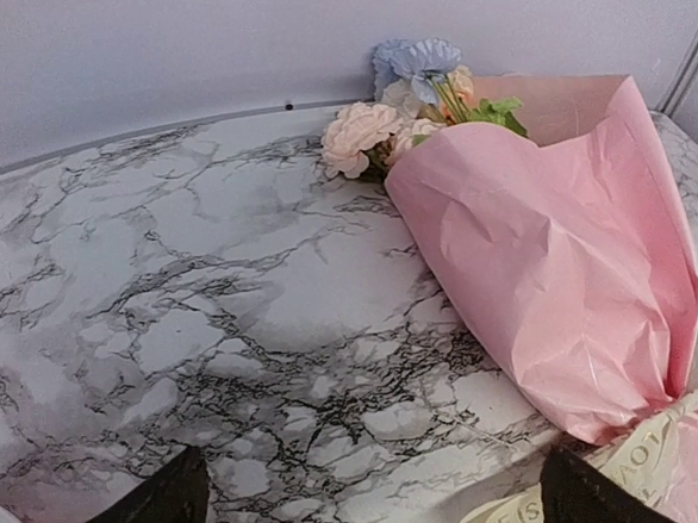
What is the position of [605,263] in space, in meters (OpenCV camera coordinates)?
(0.137, 0.001, 0.185)

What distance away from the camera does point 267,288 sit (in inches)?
10.50

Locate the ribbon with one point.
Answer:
(624,479)

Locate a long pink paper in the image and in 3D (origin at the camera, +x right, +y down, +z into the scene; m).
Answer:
[553, 282], at (0.104, 0.011, 0.187)

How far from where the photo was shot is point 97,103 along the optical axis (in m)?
0.352

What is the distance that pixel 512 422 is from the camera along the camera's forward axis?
0.218 metres

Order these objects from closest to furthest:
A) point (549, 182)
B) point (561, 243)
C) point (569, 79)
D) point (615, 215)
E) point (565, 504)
point (565, 504)
point (561, 243)
point (549, 182)
point (615, 215)
point (569, 79)

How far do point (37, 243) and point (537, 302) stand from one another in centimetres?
37.3

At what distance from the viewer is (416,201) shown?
249 millimetres

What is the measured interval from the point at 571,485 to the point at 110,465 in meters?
0.227

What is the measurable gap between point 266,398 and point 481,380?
0.132 meters

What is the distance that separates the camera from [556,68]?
0.495m

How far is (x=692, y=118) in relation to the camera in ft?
1.875

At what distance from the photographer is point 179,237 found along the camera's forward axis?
288mm

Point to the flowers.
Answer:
[392, 116]

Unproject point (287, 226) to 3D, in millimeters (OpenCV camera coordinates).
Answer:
(-47, -26, 303)

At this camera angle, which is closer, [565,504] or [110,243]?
[565,504]

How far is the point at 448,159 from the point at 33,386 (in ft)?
0.969

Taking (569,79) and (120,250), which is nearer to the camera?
(120,250)

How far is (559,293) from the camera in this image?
190 millimetres
